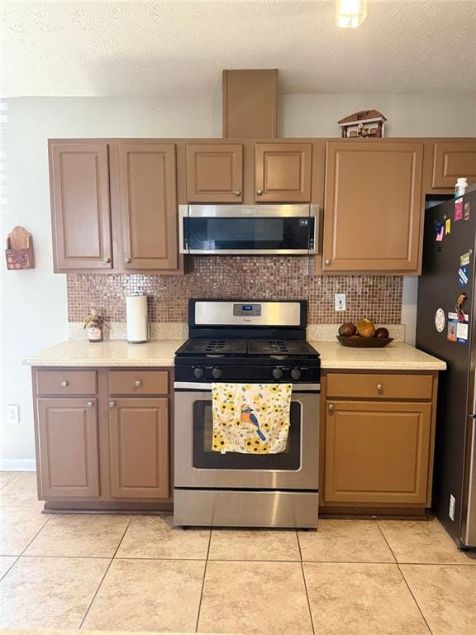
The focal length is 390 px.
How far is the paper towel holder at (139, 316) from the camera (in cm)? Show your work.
Opposite edges: (137, 295), (138, 343)
Physical size ~ 31.4 cm
Size in pixels = sqrt((138 - 137)**2 + (343 - 295)**2) = 48 px
Depth = focal length * physical size / size in pixels = 390 * 31.4 / 48 = 255.1 cm
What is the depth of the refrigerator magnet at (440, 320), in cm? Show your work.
Opposite edges: (440, 308), (440, 333)
Physical size ~ 14.1 cm
Size in pixels = 333 - 308 = 25 px
Depth = focal length * physical size / size in pixels = 390 * 14.1 / 25 = 220.0 cm
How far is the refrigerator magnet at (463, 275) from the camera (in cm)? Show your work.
Opposite edges: (463, 266), (463, 286)
Physical size ~ 10.1 cm
Size in pixels = 286 - 266 = 20 px
Depth = focal length * physical size / size in pixels = 390 * 10.1 / 20 = 196.9 cm
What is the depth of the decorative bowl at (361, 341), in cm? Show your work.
Opposite edges: (337, 340), (392, 340)
Physical size ~ 34.1 cm
Size in pixels = 392 - 337 = 55 px
Depth = focal length * physical size / size in pixels = 390 * 34.1 / 55 = 241.8 cm
